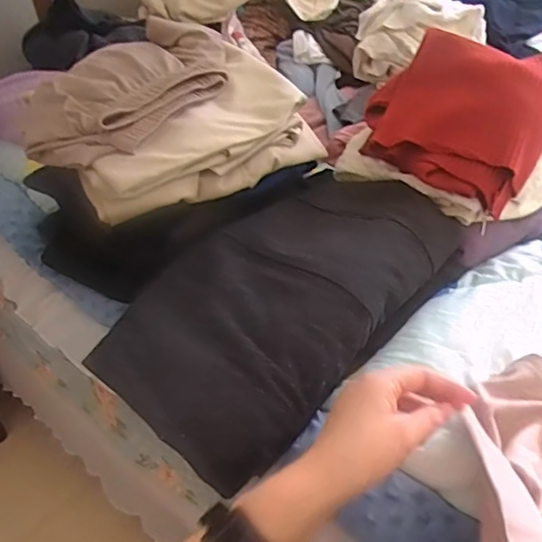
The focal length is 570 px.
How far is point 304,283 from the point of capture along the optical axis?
546mm

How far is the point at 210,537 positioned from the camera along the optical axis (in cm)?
36.5

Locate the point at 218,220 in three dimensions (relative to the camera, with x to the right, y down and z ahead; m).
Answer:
(-0.059, -0.056, 0.641)

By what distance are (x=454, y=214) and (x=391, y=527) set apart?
367 mm

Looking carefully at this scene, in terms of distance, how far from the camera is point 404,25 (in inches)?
37.52

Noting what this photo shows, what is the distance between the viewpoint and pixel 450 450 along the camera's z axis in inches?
18.76

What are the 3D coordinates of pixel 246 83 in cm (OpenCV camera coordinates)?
(-2.8, -21.4, 65.2)

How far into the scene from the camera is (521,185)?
0.66m

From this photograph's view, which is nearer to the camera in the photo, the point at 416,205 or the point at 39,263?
the point at 416,205

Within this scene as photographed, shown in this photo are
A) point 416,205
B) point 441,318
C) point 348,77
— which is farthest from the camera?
point 348,77

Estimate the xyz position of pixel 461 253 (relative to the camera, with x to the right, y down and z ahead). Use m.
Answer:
(0.225, -0.021, 0.672)

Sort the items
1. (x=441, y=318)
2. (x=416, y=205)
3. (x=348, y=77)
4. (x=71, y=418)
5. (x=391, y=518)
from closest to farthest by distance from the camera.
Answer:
(x=391, y=518)
(x=441, y=318)
(x=416, y=205)
(x=71, y=418)
(x=348, y=77)

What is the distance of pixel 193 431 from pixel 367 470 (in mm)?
157

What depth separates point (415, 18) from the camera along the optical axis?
0.94 meters

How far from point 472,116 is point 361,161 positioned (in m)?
0.15

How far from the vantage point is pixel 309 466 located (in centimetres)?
38.4

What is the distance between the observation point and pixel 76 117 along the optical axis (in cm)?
53.9

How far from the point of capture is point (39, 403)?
1.04 meters

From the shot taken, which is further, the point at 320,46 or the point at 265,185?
the point at 320,46

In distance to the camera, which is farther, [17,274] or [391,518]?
[17,274]

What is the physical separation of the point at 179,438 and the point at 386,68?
756 mm

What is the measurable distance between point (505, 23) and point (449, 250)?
2.840 feet

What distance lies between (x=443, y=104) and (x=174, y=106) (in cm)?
30.9
